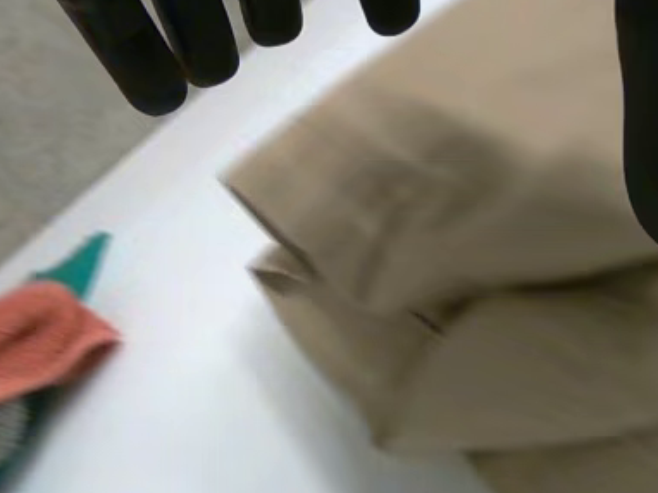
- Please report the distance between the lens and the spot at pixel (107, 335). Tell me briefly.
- 35.9 centimeters from the camera.
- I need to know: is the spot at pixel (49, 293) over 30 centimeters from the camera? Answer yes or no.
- Yes.
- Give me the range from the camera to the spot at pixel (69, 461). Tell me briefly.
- I'd estimate 31.4 centimeters.
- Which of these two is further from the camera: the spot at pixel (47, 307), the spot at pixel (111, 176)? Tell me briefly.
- I think the spot at pixel (111, 176).
